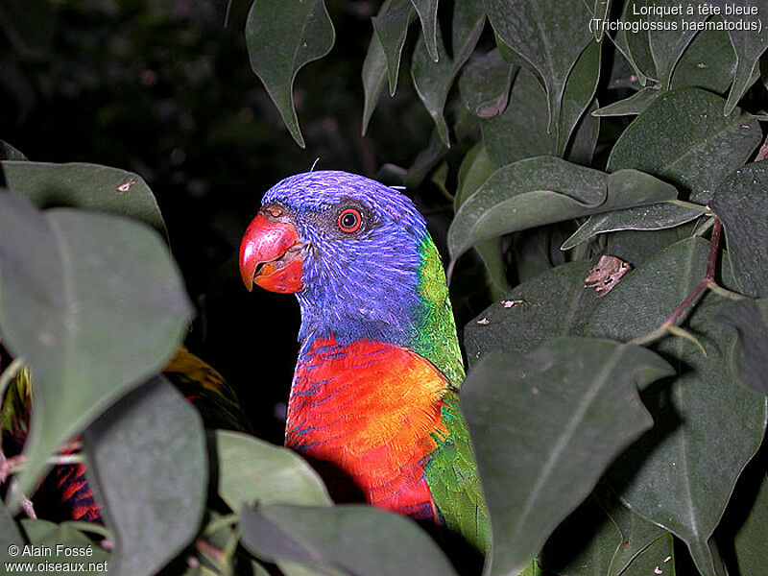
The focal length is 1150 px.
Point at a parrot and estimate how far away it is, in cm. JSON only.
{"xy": [372, 348], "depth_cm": 30.8}
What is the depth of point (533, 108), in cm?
29.5
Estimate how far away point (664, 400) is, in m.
0.234
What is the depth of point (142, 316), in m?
0.175
